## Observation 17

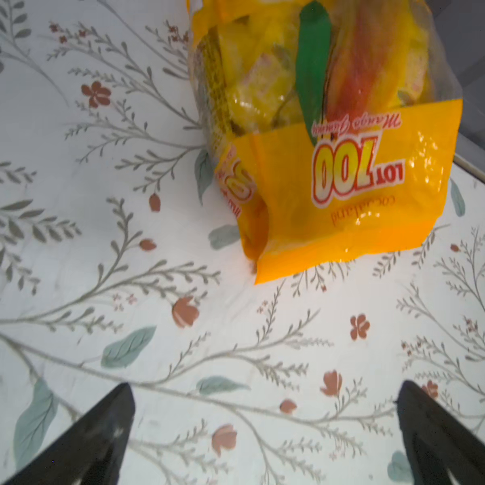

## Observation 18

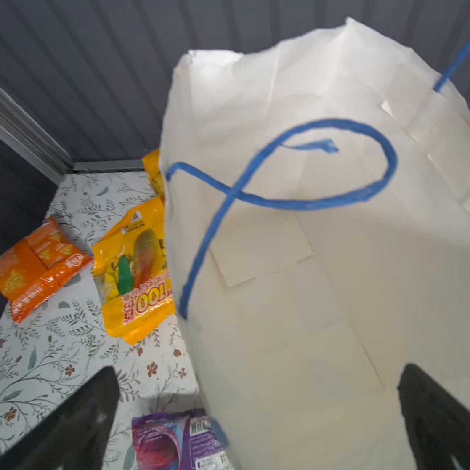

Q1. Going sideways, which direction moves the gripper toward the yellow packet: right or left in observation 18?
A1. Left.

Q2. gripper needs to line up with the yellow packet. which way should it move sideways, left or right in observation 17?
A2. Right.

